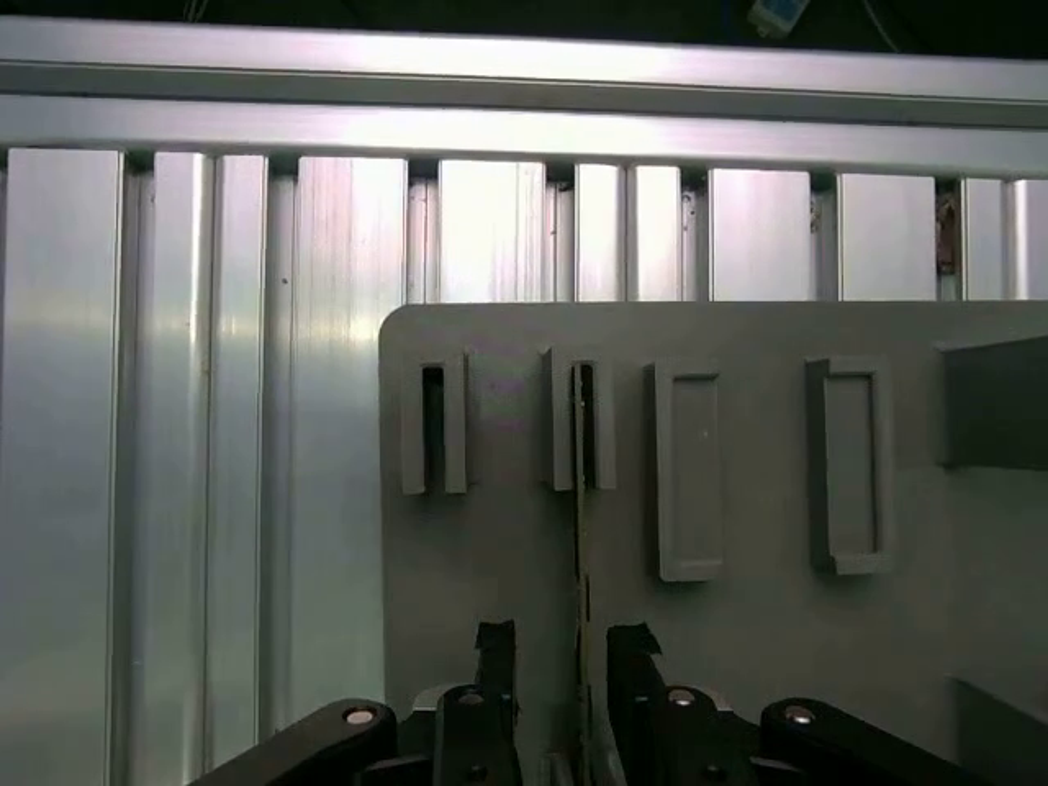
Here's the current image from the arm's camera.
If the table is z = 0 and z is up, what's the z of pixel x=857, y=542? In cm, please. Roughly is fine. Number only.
2

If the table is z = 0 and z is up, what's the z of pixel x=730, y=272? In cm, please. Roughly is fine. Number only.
0

